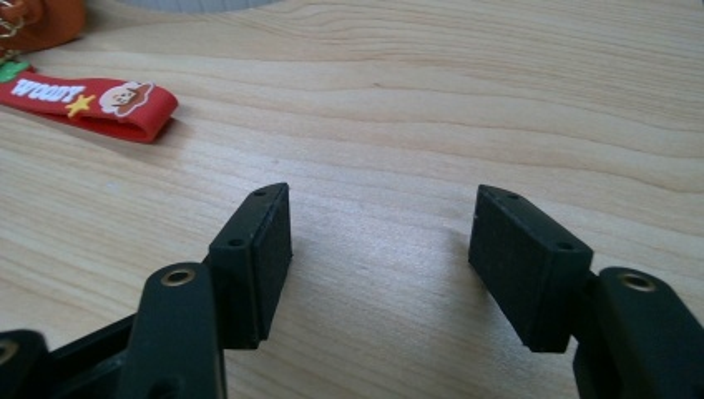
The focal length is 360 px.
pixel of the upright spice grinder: not in the image
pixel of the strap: (90, 103)
